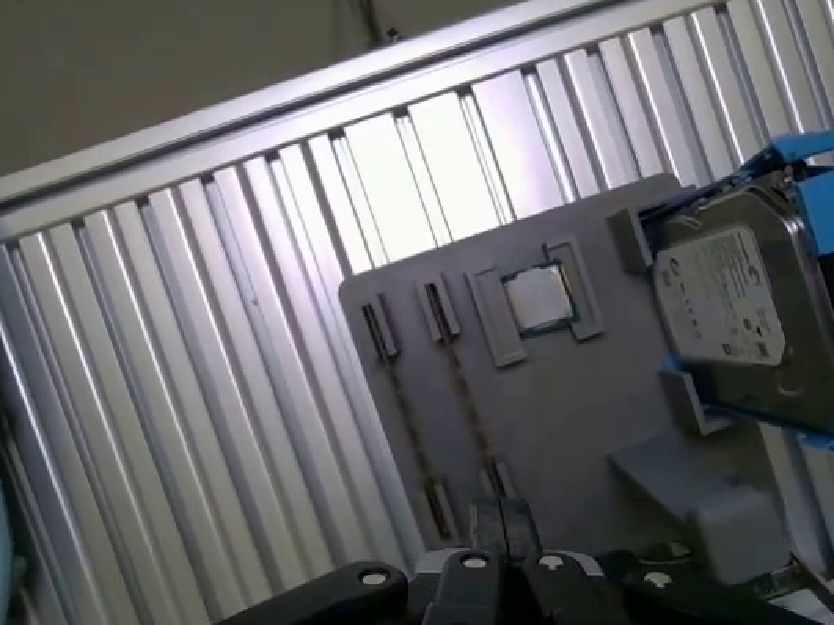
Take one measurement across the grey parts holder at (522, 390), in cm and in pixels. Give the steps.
Actual size: about 19.6 cm
Edges: (505, 226), (610, 550)
Size in the image = sqrt((610 - 505)^2 + (550 - 226)^2) = 341 px
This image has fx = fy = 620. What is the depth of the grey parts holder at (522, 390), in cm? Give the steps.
Depth = focal length * actual size / size in the image = 620 * 19.6 / 341 = 35.6 cm
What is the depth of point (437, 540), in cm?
33.9
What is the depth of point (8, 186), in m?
0.357
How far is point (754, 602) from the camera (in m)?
0.097
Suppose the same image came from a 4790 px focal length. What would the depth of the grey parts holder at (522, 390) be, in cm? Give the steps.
Depth = focal length * actual size / size in the image = 4790 * 19.6 / 341 = 275.3 cm
